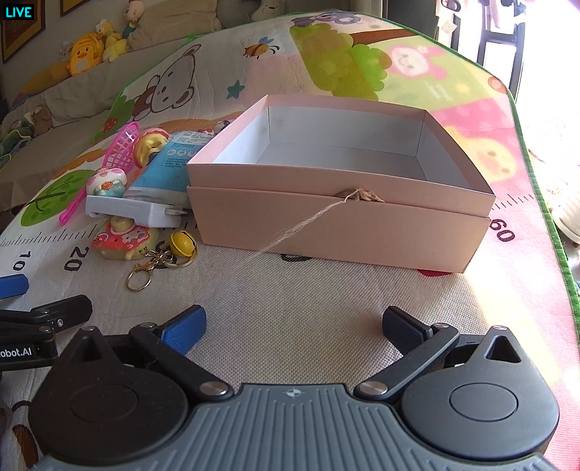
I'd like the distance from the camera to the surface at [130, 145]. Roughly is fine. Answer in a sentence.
Measured from the camera, the surface at [130, 145] is 27 cm away.

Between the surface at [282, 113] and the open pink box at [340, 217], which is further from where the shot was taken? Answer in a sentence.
Of the pair the open pink box at [340, 217] and the surface at [282, 113], the one farther out is the surface at [282, 113].

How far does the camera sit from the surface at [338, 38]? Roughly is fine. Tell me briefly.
The scene depth at the surface at [338, 38] is 40 cm.

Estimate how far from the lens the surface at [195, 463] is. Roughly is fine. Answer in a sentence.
From where the picture was taken, the surface at [195, 463] is about 3 cm away.

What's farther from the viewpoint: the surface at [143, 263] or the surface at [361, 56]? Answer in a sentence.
Measured from the camera, the farther of the surface at [143, 263] and the surface at [361, 56] is the surface at [361, 56].

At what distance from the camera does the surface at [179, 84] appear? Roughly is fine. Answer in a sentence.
In camera coordinates, the surface at [179, 84] has a depth of 56 cm.

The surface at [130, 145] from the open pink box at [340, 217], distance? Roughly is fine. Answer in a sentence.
Measured point to point, the surface at [130, 145] and the open pink box at [340, 217] are 27 cm apart.

